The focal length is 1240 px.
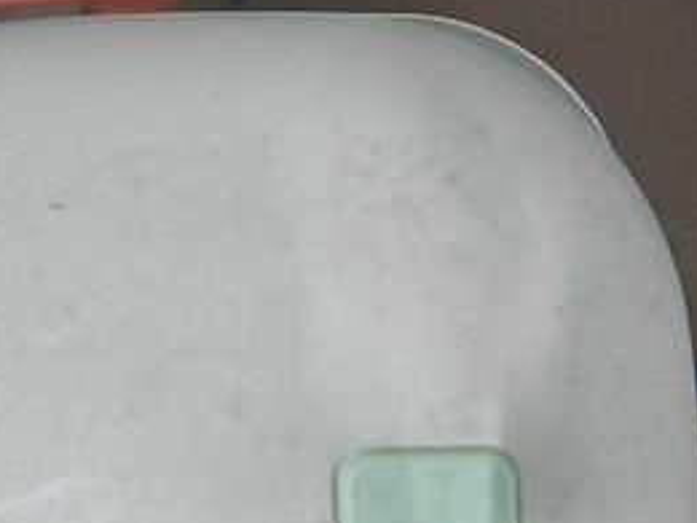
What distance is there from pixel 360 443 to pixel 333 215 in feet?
0.106

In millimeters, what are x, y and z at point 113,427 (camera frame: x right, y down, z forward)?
(-33, 24, 181)

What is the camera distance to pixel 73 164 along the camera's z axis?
0.580ft

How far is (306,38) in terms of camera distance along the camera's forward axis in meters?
0.180

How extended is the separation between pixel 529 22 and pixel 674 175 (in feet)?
0.193

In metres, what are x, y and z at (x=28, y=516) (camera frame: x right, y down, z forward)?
(-0.047, 0.037, 0.186)

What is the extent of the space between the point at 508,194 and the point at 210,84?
0.147ft

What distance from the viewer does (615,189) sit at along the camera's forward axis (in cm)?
18.0

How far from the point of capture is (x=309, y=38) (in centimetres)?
18.0

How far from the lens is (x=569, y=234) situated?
6.77 inches

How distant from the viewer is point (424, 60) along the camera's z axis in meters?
0.177

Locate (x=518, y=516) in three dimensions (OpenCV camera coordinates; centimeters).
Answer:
(2.4, 3.6, 17.6)

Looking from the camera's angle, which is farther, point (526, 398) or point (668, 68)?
point (668, 68)

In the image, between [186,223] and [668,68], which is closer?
[186,223]

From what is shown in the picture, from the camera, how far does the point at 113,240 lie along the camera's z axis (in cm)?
17.6

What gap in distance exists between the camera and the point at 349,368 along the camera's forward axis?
17.4cm

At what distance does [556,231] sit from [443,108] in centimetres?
2.3

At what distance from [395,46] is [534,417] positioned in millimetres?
56

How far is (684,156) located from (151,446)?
0.208m

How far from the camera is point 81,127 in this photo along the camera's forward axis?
6.97 inches
